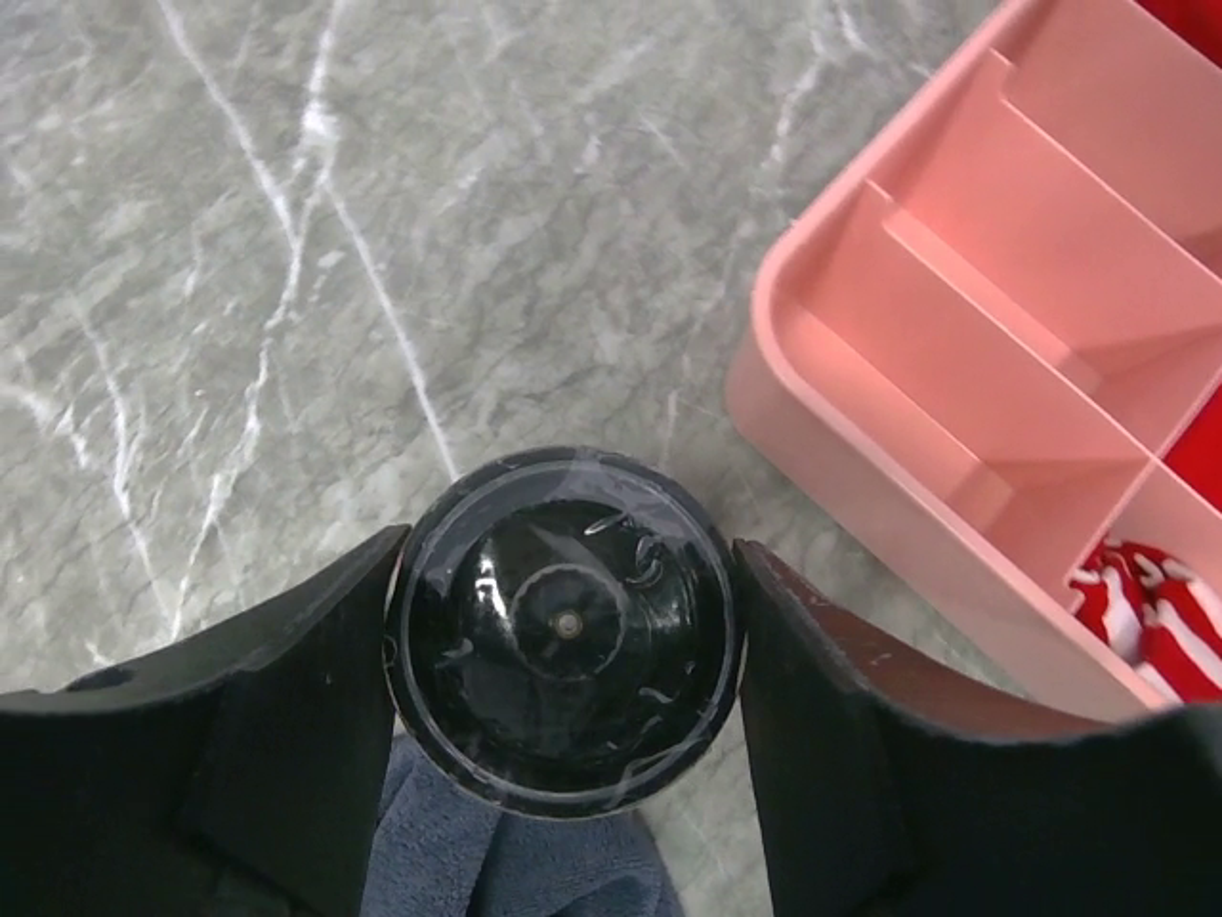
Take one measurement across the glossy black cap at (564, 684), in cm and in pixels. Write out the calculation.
Actual span ≈ 6.1 cm
Endpoints: (564, 449), (564, 816)
Apparent span = 816 - 449 = 367 px
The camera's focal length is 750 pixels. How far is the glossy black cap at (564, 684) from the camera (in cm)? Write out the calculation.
Depth = focal length × actual span / apparent span = 750 × 6.1 / 367 = 12.5 cm
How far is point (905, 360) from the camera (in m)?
0.257
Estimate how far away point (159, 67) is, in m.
0.279
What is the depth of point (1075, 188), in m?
0.226
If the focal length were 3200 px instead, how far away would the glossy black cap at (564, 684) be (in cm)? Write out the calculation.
Depth = focal length × actual span / apparent span = 3200 × 6.1 / 367 = 53.2 cm
